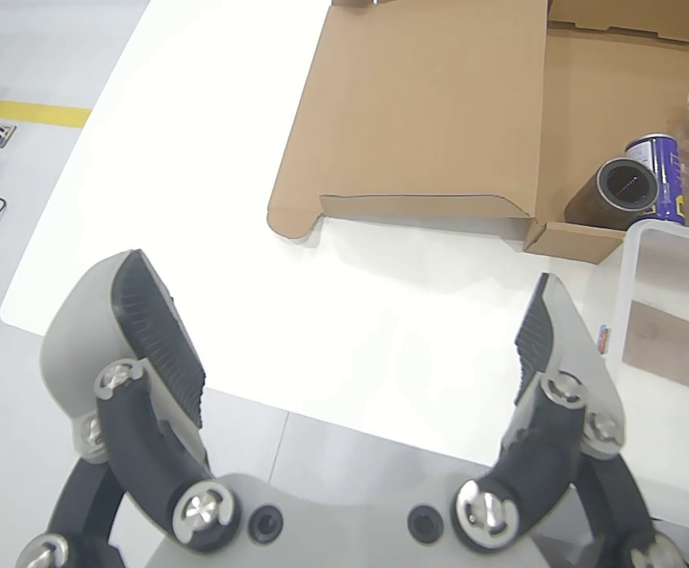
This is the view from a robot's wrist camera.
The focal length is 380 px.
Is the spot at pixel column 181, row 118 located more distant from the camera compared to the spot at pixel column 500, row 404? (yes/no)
Yes.

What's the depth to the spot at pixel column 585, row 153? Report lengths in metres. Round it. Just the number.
0.38

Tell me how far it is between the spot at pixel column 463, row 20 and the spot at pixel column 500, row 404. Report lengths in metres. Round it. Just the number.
0.41

